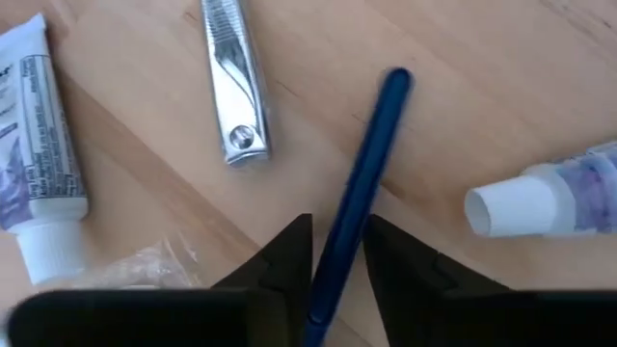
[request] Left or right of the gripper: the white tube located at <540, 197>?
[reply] right
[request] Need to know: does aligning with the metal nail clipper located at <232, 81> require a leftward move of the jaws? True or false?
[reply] true
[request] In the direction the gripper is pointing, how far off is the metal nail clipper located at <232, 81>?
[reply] approximately 1.2 centimeters
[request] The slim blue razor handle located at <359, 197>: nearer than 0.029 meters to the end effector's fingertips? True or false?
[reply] true
